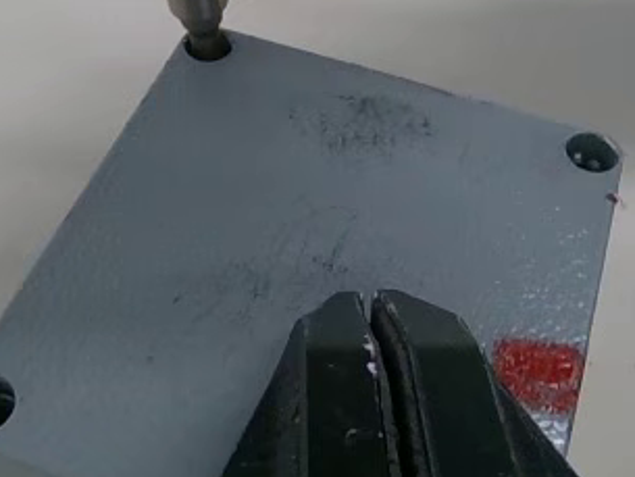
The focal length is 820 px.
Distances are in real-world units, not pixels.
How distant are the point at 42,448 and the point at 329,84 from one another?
70 mm

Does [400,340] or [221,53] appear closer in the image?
[400,340]

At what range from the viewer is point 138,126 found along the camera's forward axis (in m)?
0.124

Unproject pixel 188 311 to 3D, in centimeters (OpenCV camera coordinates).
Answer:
(-1.7, 1.0, 10.7)

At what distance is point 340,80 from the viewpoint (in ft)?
0.433

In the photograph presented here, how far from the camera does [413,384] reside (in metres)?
0.074

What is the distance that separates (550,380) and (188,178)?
57 millimetres

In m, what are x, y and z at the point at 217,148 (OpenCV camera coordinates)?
(-0.015, -0.013, 0.123)

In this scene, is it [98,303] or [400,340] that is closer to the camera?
[400,340]

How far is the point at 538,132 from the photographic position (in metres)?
0.129

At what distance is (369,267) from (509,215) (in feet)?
0.075

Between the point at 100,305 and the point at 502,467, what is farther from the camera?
the point at 100,305

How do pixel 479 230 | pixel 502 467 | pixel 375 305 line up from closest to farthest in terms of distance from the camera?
pixel 502 467
pixel 375 305
pixel 479 230

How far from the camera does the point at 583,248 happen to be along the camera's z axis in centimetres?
11.8

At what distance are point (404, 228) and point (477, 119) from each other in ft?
0.081

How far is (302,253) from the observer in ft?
0.372

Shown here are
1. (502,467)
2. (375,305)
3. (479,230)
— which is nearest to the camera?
(502,467)

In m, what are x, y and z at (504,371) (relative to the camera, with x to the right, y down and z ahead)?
(0.024, 0.017, 0.105)

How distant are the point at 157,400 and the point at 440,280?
41mm

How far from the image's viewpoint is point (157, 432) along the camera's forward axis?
97 millimetres

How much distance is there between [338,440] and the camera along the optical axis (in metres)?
0.066

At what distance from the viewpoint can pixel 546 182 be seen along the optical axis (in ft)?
0.405
